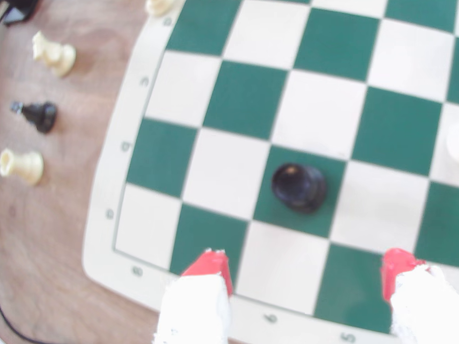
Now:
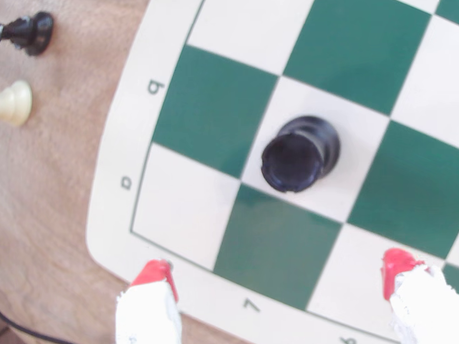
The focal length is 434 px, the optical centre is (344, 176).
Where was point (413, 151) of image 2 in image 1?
[288, 162]
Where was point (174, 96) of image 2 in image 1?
[139, 150]
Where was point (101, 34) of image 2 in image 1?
[90, 115]
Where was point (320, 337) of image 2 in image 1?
[247, 315]
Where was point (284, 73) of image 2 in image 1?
[205, 125]
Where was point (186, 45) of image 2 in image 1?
[144, 116]
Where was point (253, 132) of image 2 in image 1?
[187, 166]
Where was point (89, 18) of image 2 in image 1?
[81, 105]
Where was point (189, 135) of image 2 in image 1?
[148, 175]
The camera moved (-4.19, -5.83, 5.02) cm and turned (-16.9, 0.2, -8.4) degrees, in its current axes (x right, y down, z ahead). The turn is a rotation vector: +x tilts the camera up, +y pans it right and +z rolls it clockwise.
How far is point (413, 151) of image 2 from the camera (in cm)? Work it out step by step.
Match in image 1: (288, 162)
Lens distortion: small
Corrected for the turn = (288, 162) rotated by (16.9, -0.2, 8.4) degrees = (296, 20)
Parallax in y = 20 − 151 = -131 px
Pixels from centre = 20 − 176 = -156 px
Depth = (focal length × move down − pixels from centre × move ahead) ÷ parallax = (434 × (-5.83) − (-156) × 5.02) ÷ (-131) = (-2530.22 − (-783.12)) ÷ (-131) = -1747.1 ÷ (-131) = 13.3 cm
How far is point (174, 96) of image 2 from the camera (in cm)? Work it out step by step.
Match in image 1: (139, 150)
Lens distortion: too large to triangulate
Depth by eye ≈ 13.3 cm
